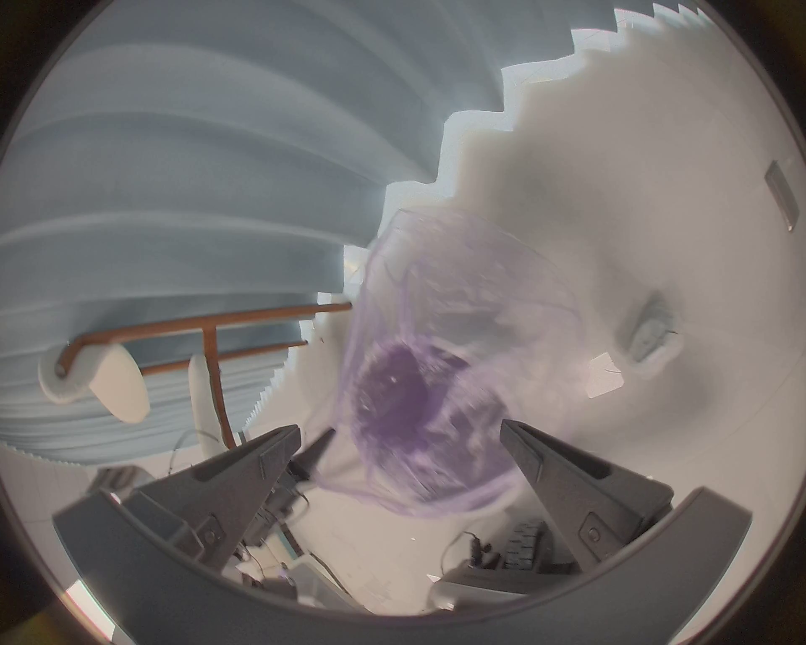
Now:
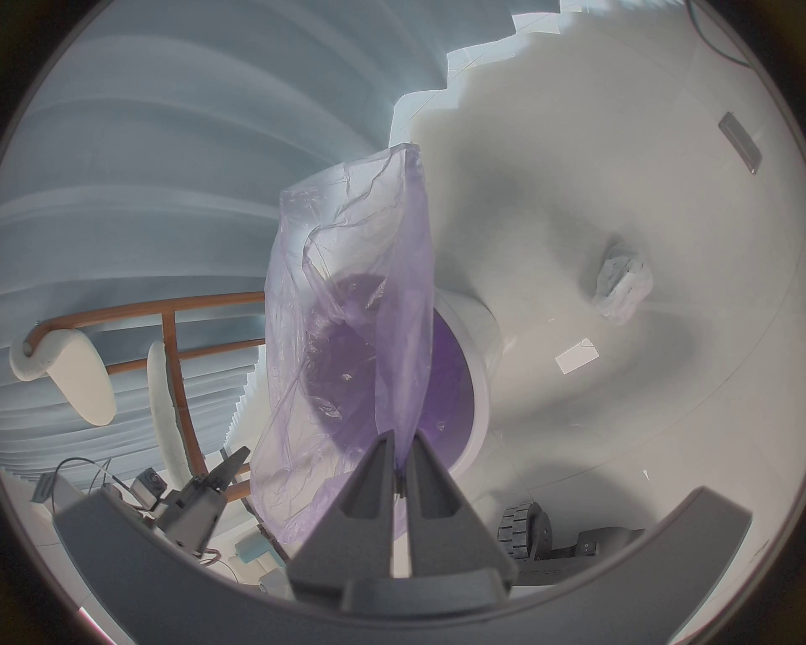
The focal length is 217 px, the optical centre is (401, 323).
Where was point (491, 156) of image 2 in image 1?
[544, 192]
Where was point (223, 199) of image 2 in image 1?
[266, 220]
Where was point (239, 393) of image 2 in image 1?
[265, 385]
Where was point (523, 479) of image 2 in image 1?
[537, 499]
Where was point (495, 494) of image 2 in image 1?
[509, 510]
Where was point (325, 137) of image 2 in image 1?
[371, 155]
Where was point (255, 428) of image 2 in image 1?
[279, 420]
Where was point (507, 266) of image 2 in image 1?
[549, 309]
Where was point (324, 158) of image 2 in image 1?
[368, 175]
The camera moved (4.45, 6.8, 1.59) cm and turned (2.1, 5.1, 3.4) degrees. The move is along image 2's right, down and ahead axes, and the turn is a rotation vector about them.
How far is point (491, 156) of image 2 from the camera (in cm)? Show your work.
Match in image 1: (544, 192)
Lens distortion: too large to triangulate
Estimated depth ≈ 30.6 cm
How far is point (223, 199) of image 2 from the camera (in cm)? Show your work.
Match in image 1: (266, 220)
Lens distortion: too large to triangulate
Estimated depth ≈ 27.9 cm
